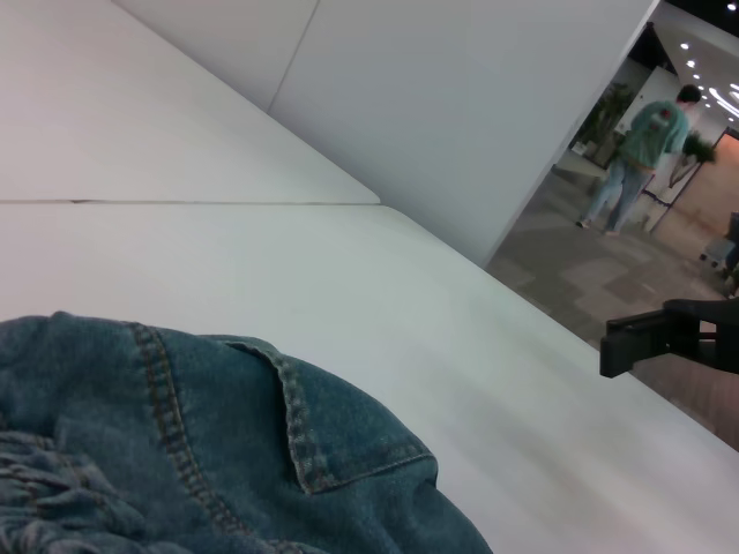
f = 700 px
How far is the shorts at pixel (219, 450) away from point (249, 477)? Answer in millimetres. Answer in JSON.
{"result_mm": 17}

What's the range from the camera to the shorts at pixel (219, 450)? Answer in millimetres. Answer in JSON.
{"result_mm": 296}

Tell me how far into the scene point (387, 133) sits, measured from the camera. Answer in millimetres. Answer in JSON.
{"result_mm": 927}

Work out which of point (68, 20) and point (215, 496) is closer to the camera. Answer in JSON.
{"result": "point (215, 496)"}

